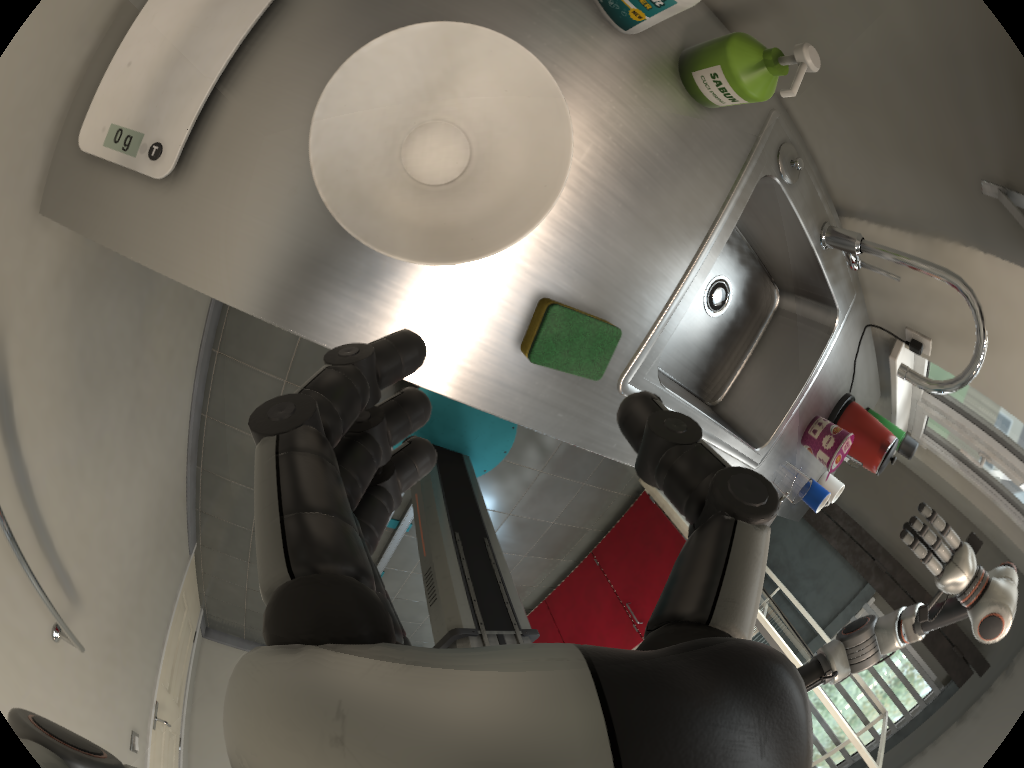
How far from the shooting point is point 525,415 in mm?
432

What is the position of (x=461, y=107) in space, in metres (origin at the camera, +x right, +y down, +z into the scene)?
(-0.043, -0.233, 0.246)

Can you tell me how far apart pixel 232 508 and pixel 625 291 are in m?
1.879

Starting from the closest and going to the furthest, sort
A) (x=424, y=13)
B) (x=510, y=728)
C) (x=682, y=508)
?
(x=510, y=728) → (x=682, y=508) → (x=424, y=13)

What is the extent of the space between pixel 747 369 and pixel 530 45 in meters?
0.812

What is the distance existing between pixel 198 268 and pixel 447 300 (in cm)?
25.9

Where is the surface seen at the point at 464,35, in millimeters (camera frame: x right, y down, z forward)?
(-34, -250, 176)

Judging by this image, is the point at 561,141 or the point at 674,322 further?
the point at 674,322

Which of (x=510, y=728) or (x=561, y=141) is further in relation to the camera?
(x=561, y=141)

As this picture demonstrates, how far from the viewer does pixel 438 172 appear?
0.281 metres

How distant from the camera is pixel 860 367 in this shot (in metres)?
0.729

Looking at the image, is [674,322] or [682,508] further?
[674,322]

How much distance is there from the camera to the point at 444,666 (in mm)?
30

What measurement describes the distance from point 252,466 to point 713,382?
1.710 metres

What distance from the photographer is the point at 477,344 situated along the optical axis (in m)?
0.375

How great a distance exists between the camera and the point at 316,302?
0.306 metres

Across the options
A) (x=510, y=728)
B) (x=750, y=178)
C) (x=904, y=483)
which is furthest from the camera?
(x=904, y=483)

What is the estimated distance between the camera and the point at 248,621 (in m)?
1.707

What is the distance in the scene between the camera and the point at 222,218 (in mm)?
239

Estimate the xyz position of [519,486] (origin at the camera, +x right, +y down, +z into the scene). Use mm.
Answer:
(37, 502, 1746)

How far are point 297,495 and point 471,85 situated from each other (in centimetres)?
31.1

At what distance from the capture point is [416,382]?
37.3cm

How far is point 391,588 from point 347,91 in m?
2.275
